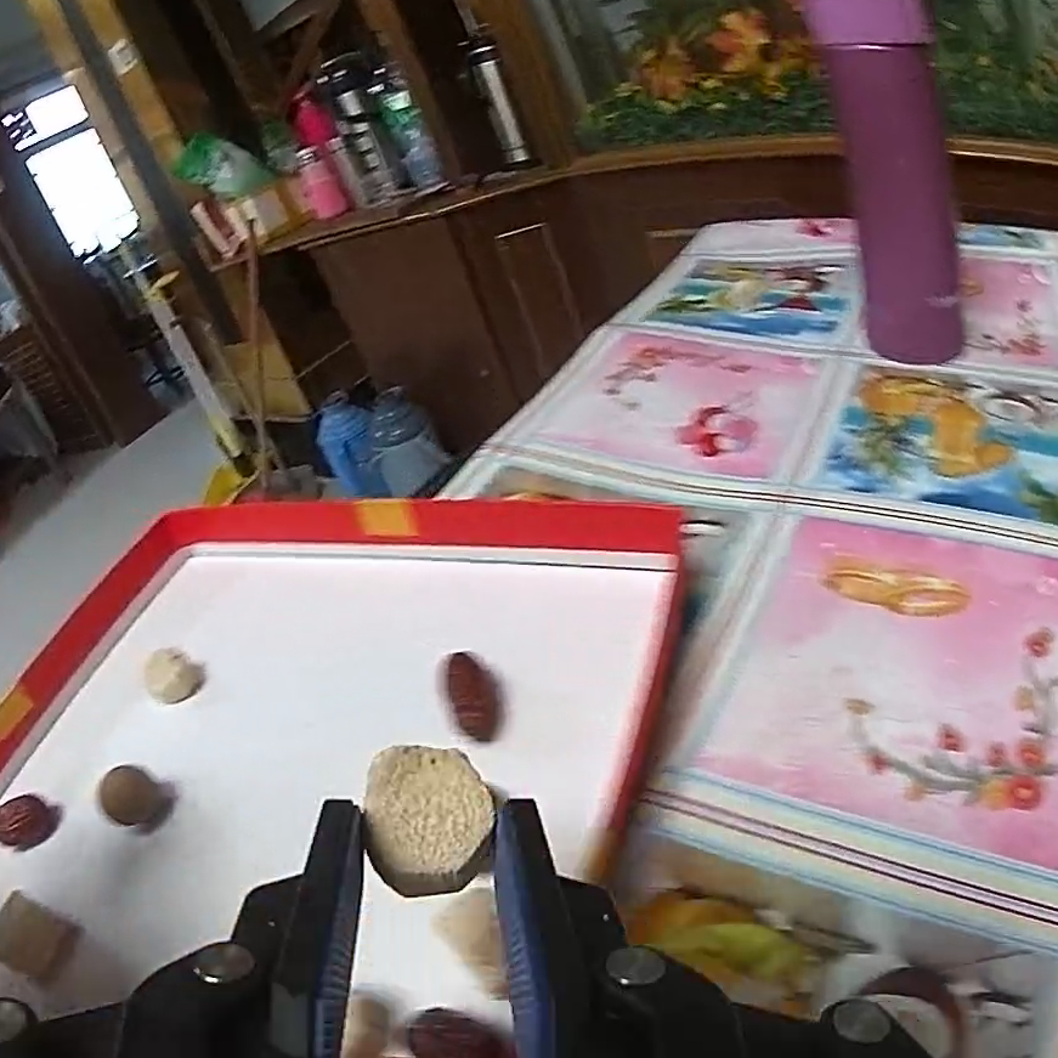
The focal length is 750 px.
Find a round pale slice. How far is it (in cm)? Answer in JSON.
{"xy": [428, 803], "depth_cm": 12.9}
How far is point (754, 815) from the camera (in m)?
0.190
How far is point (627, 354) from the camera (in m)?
0.406
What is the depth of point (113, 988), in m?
0.204
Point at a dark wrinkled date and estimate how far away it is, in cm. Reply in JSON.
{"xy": [475, 699], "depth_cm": 23.2}
